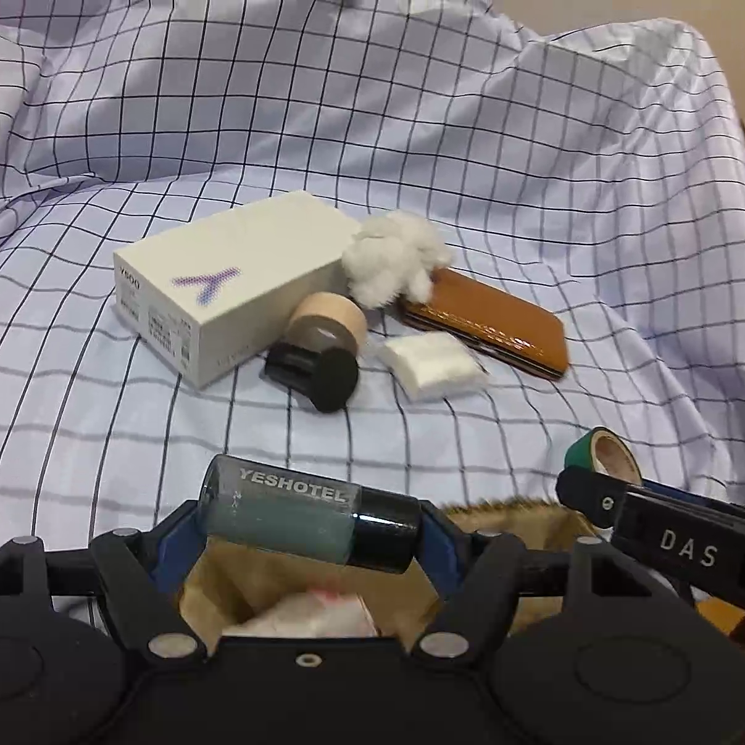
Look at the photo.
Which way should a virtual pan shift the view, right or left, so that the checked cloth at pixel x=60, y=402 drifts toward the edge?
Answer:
right
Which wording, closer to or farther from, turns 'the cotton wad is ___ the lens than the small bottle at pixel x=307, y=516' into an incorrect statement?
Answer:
closer to
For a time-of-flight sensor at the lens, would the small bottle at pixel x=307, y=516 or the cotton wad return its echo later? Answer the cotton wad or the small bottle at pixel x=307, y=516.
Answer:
the cotton wad
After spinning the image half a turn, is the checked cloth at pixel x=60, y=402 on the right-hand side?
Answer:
yes
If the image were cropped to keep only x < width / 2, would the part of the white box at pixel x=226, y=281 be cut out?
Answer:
no
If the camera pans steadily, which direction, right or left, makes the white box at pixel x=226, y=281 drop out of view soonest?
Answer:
right
